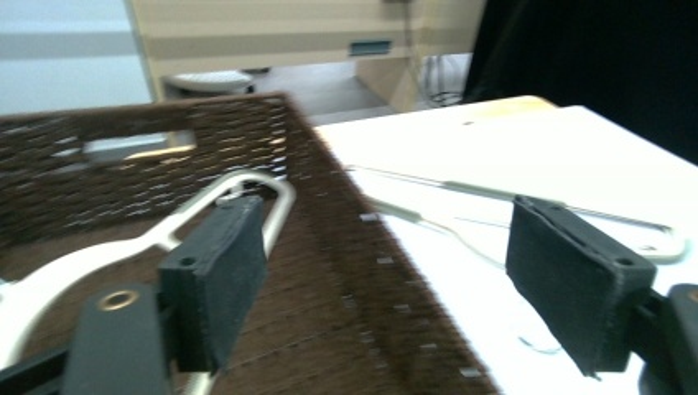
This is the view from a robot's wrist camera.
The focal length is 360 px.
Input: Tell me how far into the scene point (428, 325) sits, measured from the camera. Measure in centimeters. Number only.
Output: 18.4
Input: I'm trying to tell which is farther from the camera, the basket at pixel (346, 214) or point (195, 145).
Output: point (195, 145)
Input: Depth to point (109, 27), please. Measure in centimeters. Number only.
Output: 110.8
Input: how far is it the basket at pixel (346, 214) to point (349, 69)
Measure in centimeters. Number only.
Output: 223.8
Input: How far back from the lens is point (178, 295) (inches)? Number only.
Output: 2.6
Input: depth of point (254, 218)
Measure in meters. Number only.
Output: 0.092
